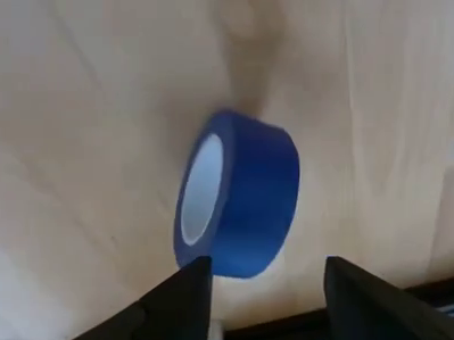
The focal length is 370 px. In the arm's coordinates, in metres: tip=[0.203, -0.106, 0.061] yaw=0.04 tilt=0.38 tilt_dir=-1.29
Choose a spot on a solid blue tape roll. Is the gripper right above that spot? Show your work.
Solid blue tape roll: at (238, 193)
Spot straight below the gripper: (261, 243)
Error right in the image ≈ -0.006 m
Error up in the image ≈ 0.015 m
Image right, in the arm's axes = (cos(yaw), sin(yaw)) = (cos(0.04), sin(0.04)) = (0.999, 0.040)
Image up, in the arm's axes = (-sin(yaw), cos(yaw)) = (-0.040, 0.999)
Move = error right × image right + error up × image up = -0.006 × (0.999, 0.040) + 0.015 × (-0.040, 0.999) = (-0.007, 0.015) m
Target = tip + move = (0.203, -0.106) + (-0.007, 0.015) = (0.196, -0.091) m
Distance to move = √((-0.007)² + 0.015²) = 0.017 m
Lined up (within 0.02 m)? 0.017 < 0.02, so yes
